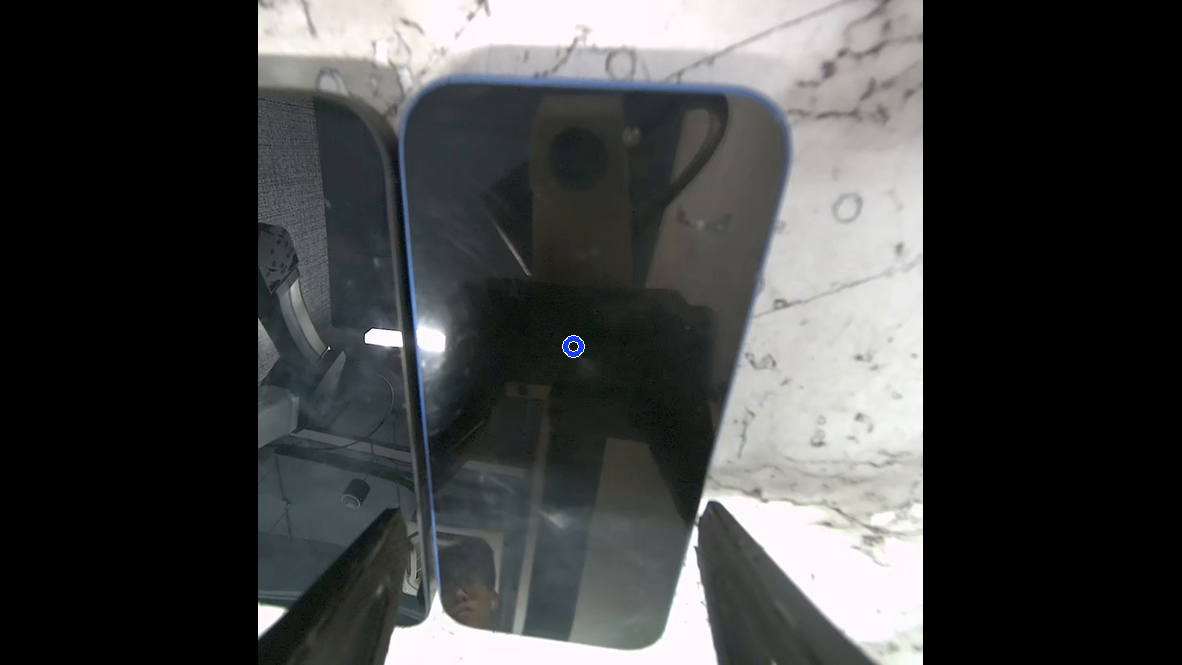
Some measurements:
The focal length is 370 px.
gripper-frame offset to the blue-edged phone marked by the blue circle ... right: 0.3 inches, up: 1.8 inches, forward: 0.3 inches
